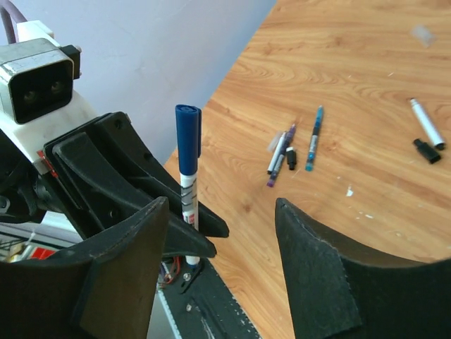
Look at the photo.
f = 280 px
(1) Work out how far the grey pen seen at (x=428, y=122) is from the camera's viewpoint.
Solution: 33.0 cm
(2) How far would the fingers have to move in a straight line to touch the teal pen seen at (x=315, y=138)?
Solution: 33.2 cm
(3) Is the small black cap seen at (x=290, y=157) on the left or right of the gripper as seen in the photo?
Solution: Right
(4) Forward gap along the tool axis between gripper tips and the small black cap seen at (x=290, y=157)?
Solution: 22.1 cm
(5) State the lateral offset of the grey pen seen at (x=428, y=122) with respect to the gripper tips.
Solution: Right by 25.5 cm
